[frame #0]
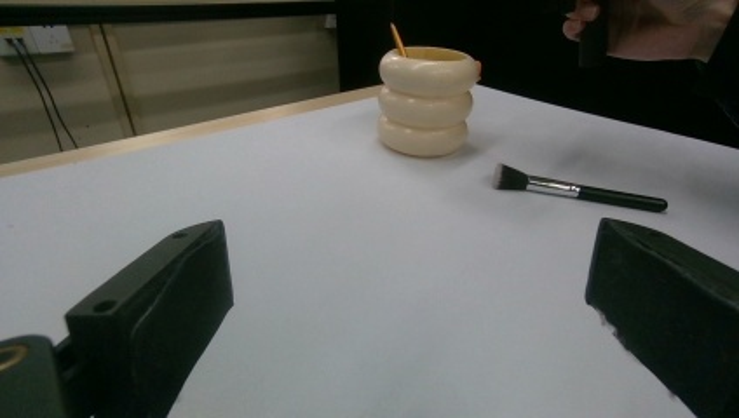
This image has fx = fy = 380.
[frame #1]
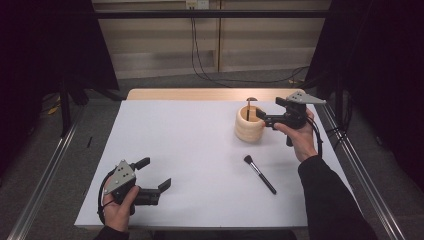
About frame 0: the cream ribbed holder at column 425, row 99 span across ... 9.6cm
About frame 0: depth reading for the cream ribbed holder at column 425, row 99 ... 37.5cm
